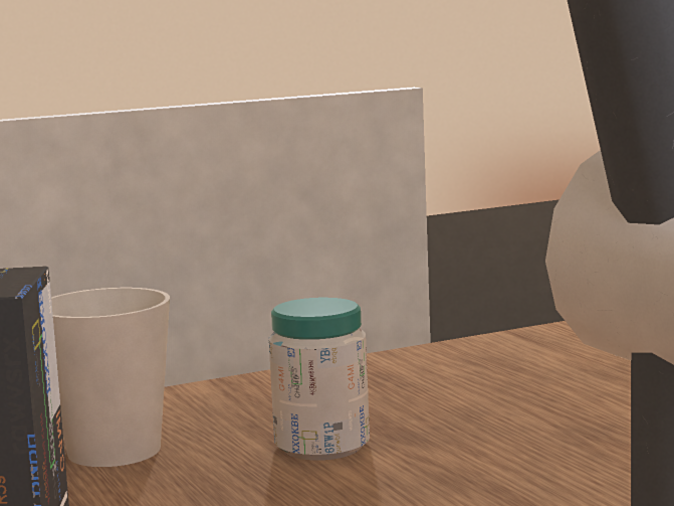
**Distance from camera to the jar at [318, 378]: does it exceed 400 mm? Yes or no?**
yes

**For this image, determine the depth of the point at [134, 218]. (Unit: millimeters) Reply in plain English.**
The scene depth at the point at [134, 218] is 1366 mm.

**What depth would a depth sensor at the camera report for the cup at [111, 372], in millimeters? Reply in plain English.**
The scene depth at the cup at [111, 372] is 858 mm.

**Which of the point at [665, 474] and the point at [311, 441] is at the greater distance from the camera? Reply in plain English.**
Measured from the camera, the farther of the point at [665, 474] and the point at [311, 441] is the point at [311, 441].

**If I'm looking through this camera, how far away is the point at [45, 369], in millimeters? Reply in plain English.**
The range from the camera to the point at [45, 369] is 610 mm.

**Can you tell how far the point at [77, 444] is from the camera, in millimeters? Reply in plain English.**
Relative to the camera, the point at [77, 444] sits at a depth of 879 mm.

